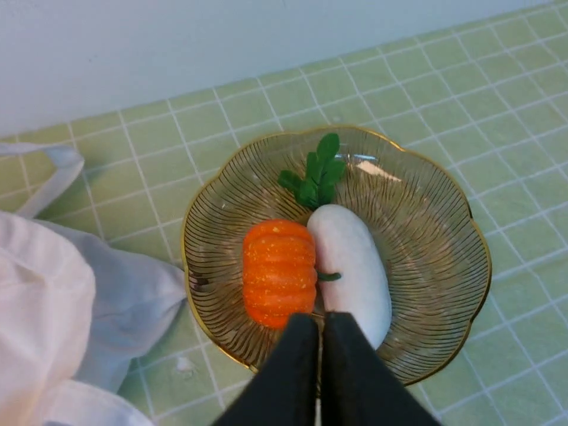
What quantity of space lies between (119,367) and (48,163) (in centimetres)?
23.1

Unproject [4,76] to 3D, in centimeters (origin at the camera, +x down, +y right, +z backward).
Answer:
(-11.6, -23.8, -47.3)

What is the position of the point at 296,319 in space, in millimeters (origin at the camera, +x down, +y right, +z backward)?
(22, 3, -110)

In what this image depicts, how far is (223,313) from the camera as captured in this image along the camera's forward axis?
411mm

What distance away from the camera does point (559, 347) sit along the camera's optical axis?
448mm

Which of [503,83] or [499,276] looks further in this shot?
[503,83]

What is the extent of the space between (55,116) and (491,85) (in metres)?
0.483

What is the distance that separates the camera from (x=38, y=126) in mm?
532

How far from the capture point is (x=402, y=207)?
0.487 meters

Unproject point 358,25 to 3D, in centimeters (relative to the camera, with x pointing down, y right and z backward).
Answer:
(-21.0, 8.3, -60.0)

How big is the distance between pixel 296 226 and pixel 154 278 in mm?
116

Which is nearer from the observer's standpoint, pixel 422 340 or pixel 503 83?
pixel 422 340

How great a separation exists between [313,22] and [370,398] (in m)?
0.535

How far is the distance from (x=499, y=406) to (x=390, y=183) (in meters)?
0.212

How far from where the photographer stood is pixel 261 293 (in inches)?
14.35

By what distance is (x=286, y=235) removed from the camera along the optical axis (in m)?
0.376

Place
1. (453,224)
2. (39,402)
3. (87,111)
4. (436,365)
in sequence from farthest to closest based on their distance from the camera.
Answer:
(87,111) → (453,224) → (436,365) → (39,402)

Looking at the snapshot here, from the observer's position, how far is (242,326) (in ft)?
1.346

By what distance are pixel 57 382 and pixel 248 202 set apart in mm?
224

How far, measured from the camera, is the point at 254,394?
3.20 inches

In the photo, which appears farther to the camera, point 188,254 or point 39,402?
point 188,254

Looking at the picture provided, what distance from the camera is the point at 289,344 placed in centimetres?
9.8

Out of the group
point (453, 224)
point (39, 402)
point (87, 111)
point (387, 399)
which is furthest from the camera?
point (87, 111)
